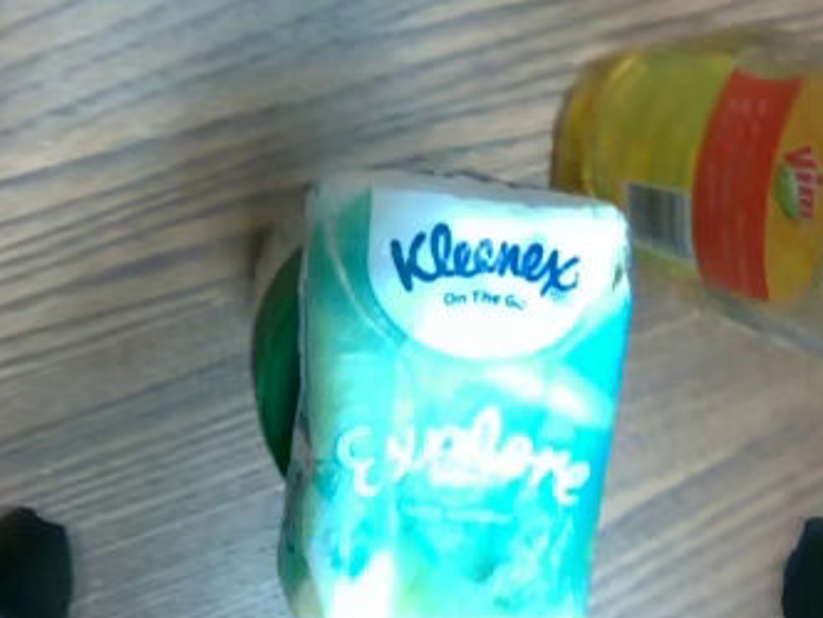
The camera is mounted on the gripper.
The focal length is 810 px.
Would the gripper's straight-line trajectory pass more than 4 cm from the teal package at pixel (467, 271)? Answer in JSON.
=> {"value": false}
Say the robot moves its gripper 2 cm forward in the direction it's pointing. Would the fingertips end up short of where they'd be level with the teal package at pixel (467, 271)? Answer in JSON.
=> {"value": true}
